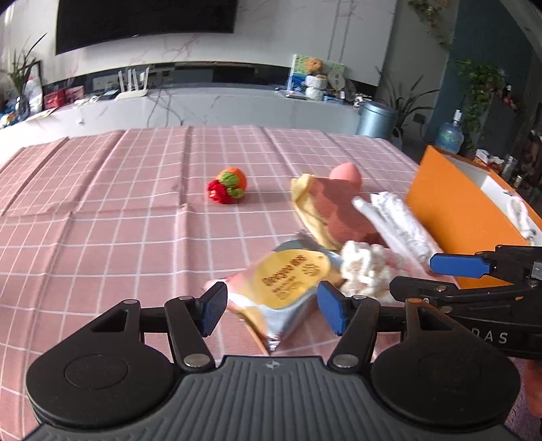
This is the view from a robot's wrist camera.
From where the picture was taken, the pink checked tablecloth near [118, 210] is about 0.296 m away.
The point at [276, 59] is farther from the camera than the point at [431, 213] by 1.106 m.
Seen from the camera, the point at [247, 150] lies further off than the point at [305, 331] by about 0.269 m.
